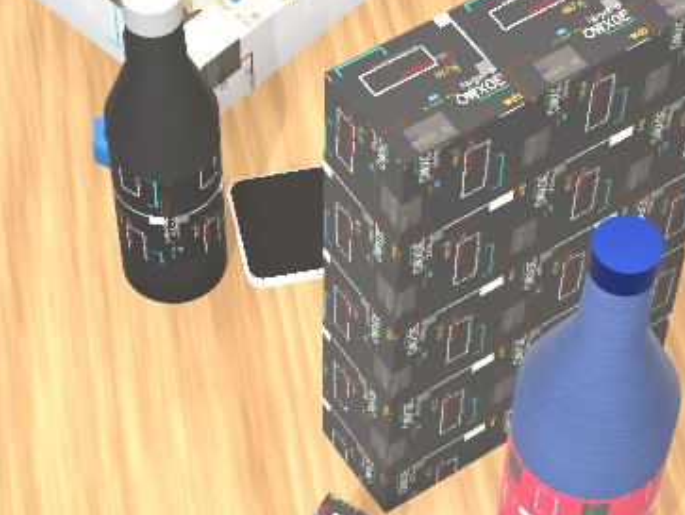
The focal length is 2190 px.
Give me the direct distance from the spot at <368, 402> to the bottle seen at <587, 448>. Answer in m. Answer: 0.163 meters.
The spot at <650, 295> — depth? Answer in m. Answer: 0.922 meters.
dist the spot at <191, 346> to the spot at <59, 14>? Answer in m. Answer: 0.259 meters.
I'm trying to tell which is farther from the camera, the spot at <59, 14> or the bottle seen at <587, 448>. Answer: The spot at <59, 14>.
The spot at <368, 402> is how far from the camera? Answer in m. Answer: 1.106 meters.
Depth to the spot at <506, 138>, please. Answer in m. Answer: 0.952 meters.
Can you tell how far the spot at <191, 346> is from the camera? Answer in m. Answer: 1.231 meters.
